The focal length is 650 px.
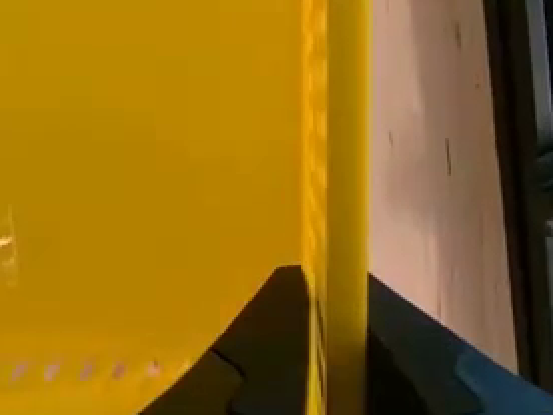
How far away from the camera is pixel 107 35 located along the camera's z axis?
0.174 m

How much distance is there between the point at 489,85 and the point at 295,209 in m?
0.083

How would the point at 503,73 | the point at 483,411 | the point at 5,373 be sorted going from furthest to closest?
the point at 503,73, the point at 5,373, the point at 483,411

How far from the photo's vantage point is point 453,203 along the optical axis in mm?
217

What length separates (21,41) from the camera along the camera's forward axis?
17.0 cm

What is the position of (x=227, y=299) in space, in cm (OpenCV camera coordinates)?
(-1.4, 2.6, 18.4)

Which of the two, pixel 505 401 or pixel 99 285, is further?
pixel 99 285

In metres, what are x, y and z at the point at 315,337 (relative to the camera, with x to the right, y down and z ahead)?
(0.005, 0.017, 0.084)

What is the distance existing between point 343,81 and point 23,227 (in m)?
0.129

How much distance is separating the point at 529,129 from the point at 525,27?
0.032 m

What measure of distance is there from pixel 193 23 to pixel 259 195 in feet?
0.168

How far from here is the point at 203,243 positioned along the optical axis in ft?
0.605

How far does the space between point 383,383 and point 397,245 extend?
0.138 m

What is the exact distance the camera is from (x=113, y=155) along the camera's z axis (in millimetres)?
179

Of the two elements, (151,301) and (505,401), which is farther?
(151,301)

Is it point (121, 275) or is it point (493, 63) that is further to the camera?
point (493, 63)

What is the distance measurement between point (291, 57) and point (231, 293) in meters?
0.068

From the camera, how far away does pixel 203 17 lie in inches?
6.97

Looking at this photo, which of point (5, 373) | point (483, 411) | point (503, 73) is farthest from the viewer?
point (503, 73)

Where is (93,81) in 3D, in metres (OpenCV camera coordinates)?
(-0.050, -0.035, 0.175)

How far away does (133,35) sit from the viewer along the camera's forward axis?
0.575ft

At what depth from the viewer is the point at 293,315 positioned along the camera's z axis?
84 mm

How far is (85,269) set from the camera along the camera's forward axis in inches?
7.14
